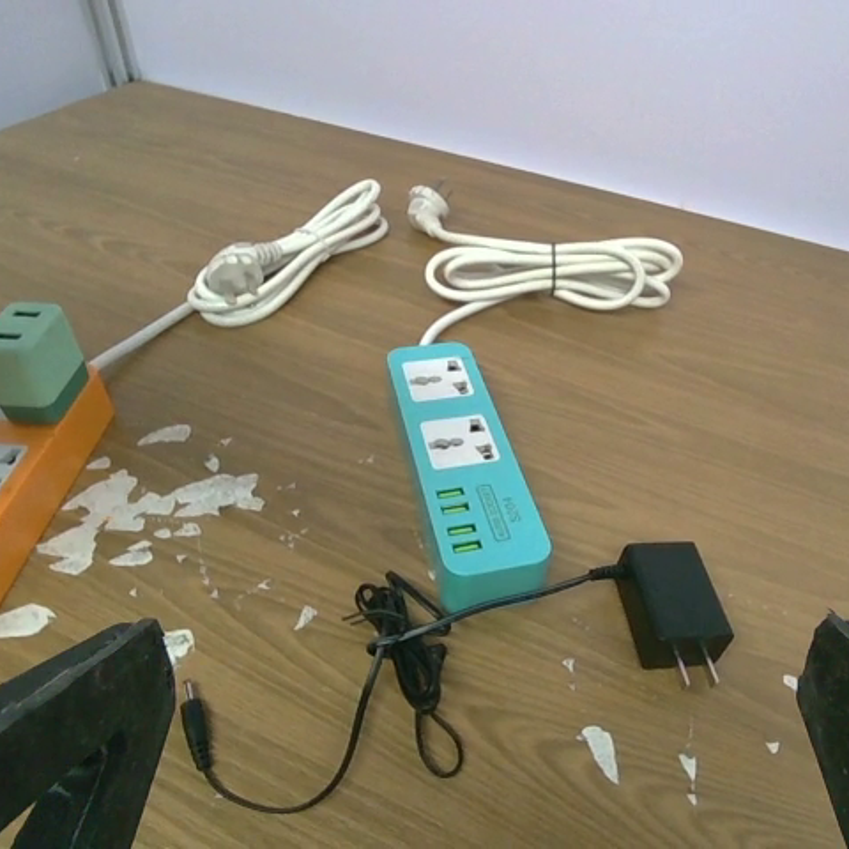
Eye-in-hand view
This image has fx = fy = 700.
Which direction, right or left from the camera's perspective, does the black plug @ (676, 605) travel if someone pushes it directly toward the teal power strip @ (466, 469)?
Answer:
left
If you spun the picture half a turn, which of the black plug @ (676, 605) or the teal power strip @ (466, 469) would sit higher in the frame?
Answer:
the black plug
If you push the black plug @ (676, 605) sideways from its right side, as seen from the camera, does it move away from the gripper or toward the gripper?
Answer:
toward the gripper
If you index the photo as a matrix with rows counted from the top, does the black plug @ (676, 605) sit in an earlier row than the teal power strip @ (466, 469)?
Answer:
no
